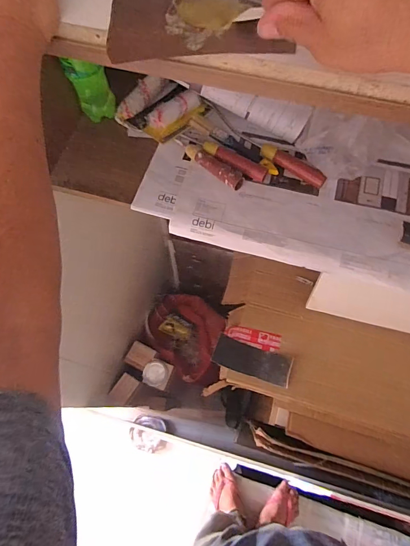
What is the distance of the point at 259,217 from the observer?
1.859ft

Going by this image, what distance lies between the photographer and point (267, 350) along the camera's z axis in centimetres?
108.2

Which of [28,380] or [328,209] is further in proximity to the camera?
[328,209]

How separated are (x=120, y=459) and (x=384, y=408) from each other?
1350mm

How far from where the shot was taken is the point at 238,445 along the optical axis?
180.2 cm

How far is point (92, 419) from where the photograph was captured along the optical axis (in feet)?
5.795

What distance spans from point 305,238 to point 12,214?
0.433 m

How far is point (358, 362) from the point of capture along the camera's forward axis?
1.102 metres

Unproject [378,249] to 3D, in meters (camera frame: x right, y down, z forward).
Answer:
(0.271, -0.037, 0.541)

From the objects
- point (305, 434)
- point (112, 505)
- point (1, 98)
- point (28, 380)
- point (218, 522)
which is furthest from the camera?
point (112, 505)

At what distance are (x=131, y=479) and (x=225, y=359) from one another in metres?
1.182

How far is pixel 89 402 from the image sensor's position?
127.1 centimetres

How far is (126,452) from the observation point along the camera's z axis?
180.6cm

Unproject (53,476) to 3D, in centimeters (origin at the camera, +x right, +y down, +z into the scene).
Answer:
(-8.3, 11.1, 18.8)

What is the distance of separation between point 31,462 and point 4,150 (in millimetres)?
206

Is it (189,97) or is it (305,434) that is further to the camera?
(305,434)

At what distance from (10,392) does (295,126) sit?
56.7cm

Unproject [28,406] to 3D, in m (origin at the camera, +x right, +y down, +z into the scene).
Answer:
(-0.100, 0.075, 0.195)

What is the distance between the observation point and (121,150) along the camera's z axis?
25.23 inches

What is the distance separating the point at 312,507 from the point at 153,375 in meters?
0.776

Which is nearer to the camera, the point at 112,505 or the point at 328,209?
the point at 328,209

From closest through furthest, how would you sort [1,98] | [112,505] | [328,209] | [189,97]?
1. [1,98]
2. [328,209]
3. [189,97]
4. [112,505]

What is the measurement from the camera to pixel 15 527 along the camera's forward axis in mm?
164
